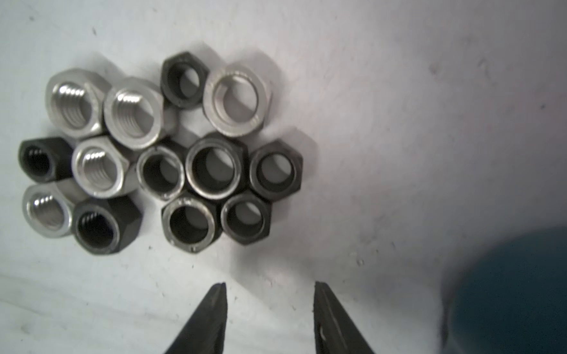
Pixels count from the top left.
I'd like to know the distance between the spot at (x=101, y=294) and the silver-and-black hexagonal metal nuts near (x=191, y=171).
8.8 centimeters.

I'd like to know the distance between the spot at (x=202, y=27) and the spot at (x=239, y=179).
5.7 centimeters.

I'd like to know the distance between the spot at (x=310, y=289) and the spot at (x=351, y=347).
4.3 centimeters.

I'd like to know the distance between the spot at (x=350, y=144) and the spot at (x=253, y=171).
4.1 centimeters.

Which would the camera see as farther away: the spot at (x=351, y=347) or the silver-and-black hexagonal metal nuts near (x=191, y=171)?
The silver-and-black hexagonal metal nuts near (x=191, y=171).

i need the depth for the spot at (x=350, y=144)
9.0 centimeters.

